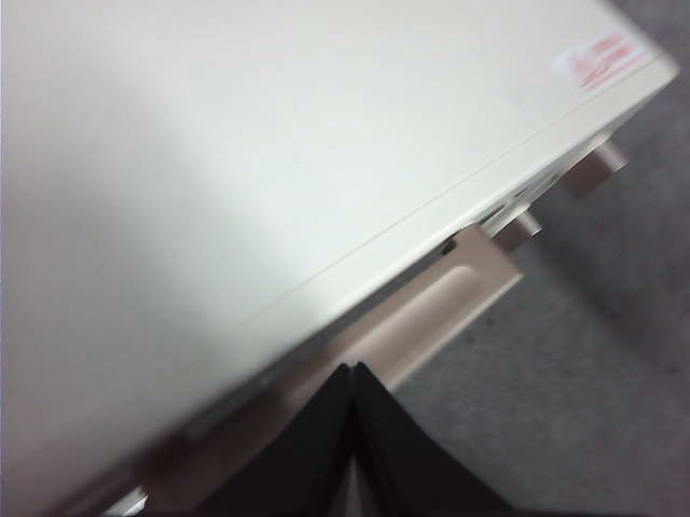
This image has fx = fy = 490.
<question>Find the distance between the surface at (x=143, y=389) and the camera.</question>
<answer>About 0.107 meters.</answer>
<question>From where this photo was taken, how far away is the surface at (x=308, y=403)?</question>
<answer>About 0.099 meters.</answer>
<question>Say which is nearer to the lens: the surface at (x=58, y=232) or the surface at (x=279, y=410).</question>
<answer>The surface at (x=58, y=232).</answer>
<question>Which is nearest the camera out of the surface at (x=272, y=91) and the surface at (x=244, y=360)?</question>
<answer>The surface at (x=244, y=360).</answer>
